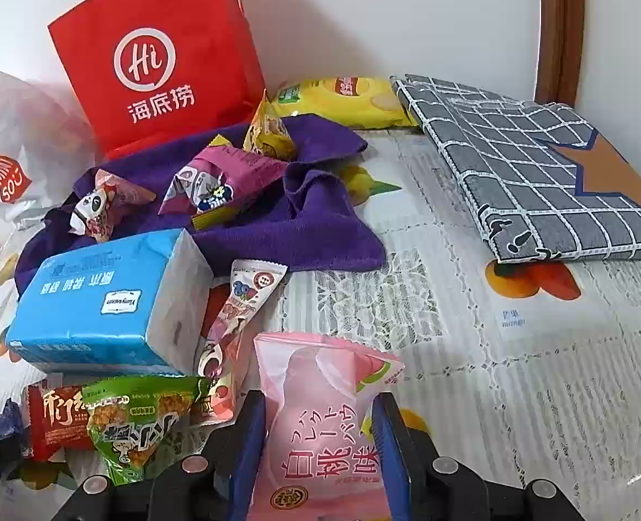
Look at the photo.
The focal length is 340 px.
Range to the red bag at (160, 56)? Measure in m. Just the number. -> 0.305
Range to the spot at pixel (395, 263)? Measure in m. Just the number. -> 0.234
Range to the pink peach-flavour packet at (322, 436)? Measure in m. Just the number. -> 0.091
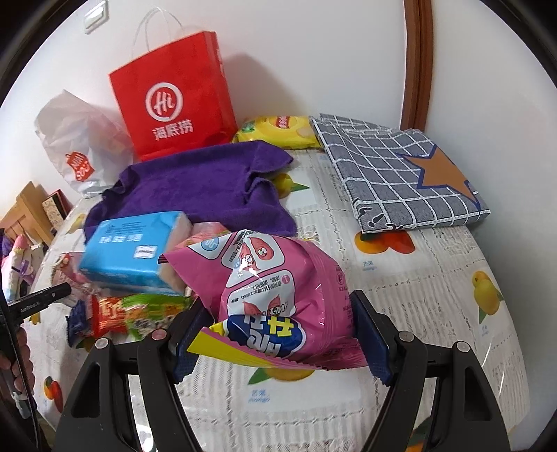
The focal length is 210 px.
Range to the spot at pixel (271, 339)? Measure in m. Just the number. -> 0.077
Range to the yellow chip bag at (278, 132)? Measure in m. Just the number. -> 0.395
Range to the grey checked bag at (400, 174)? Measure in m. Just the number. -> 0.305
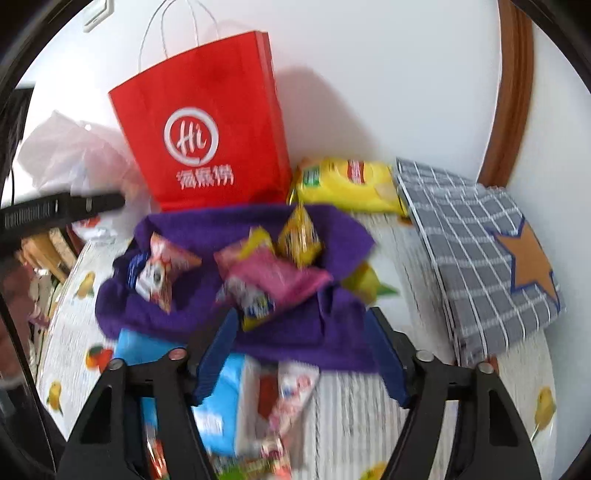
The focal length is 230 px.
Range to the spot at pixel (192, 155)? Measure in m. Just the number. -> 0.264
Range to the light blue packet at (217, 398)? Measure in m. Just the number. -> 0.140
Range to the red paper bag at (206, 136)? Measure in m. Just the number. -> 0.243
